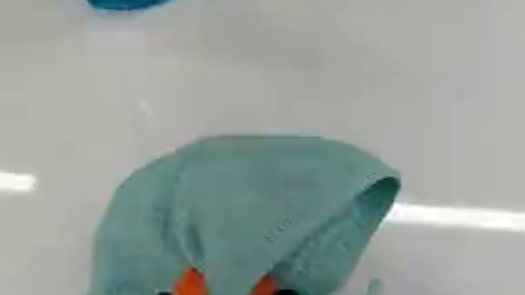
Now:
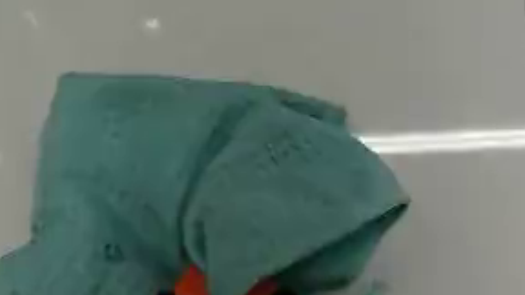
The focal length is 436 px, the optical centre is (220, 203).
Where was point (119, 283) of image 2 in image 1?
out of view
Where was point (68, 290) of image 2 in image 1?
out of view
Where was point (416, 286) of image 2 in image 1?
out of view
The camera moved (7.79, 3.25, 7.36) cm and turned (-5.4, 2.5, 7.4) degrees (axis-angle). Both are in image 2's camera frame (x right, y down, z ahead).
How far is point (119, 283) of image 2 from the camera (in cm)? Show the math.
Same point in image 1: out of view, so can't triangulate
Depth ≈ 17.5 cm
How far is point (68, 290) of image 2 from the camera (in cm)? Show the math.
Same point in image 1: out of view, so can't triangulate
Depth ≈ 17.5 cm
